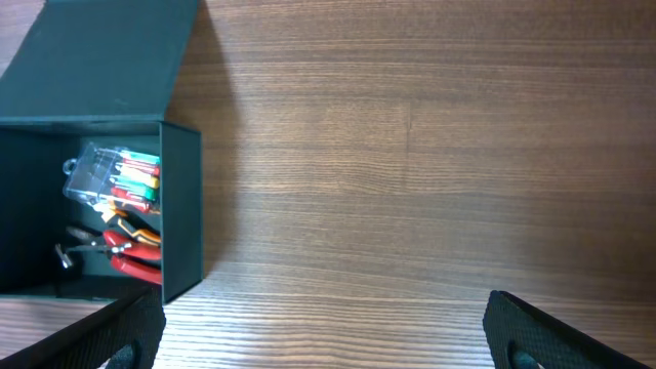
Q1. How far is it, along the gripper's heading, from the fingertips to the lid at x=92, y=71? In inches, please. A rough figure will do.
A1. Still 11 inches.

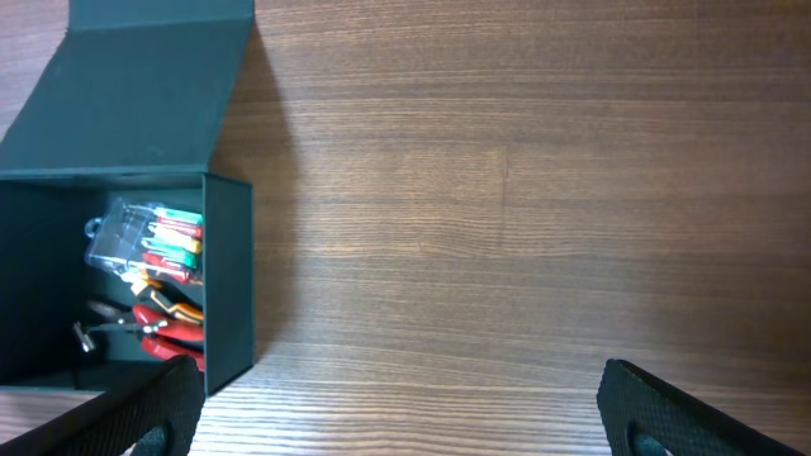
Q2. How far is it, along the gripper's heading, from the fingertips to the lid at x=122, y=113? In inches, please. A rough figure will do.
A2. Still 12 inches.

